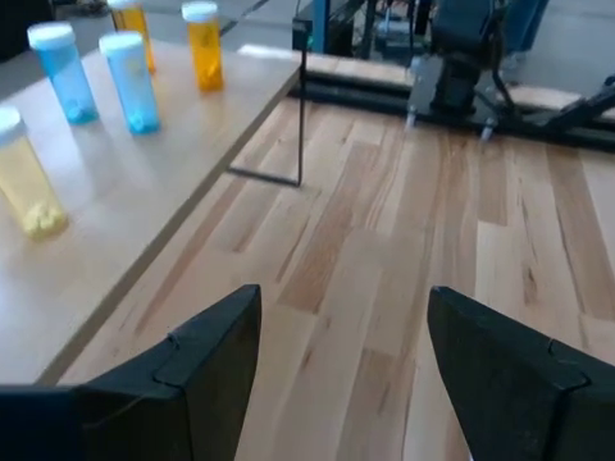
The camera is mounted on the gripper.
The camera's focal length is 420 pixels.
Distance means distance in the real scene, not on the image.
Operator: How much is the distance from the point at 475,115 to the point at 210,352? Round it. Spell it out.
Robot: fifty-nine centimetres
Operator: Compute the depth of the point at 519,122 in camera coordinates. Round it. Spell it out.
Robot: fifty-seven centimetres
Operator: depth of the point at 63,181
Round it. Spell it out.
Robot: twenty-five centimetres
